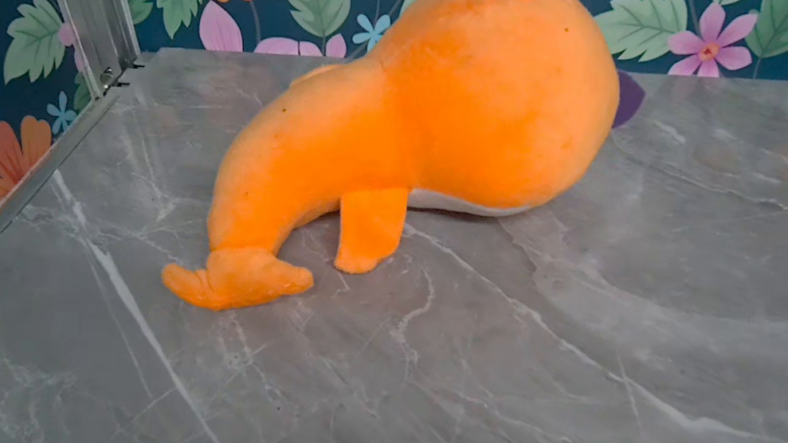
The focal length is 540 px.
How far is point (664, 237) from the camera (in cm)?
27.3
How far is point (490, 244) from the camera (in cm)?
27.0
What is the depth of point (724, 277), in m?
0.254
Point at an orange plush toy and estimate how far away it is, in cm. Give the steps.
Pixel: (470, 116)
Edges: (212, 201), (607, 49)
Size in the image = √((607 − 212)² + (201 − 49)²) = 423 px
Actual size ≈ 18.7 cm
Depth = focal length × actual size / size in the image = 540 × 18.7 / 423 = 23.9 cm
